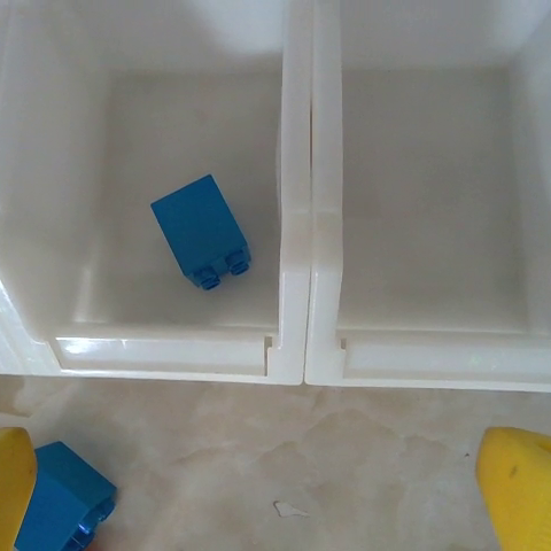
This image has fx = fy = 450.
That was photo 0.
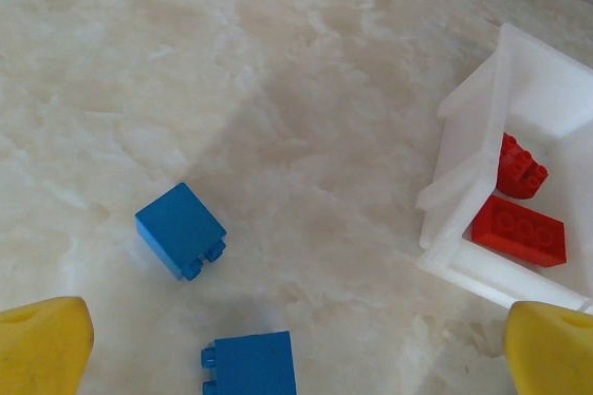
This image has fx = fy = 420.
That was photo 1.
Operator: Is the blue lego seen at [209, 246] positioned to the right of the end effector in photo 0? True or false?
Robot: False
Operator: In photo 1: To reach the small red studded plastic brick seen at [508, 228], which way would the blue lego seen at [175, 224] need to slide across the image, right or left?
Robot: Right
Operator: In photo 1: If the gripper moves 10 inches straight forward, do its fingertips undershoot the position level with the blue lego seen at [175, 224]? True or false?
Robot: False
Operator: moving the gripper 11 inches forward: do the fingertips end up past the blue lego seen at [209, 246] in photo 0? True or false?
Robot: True
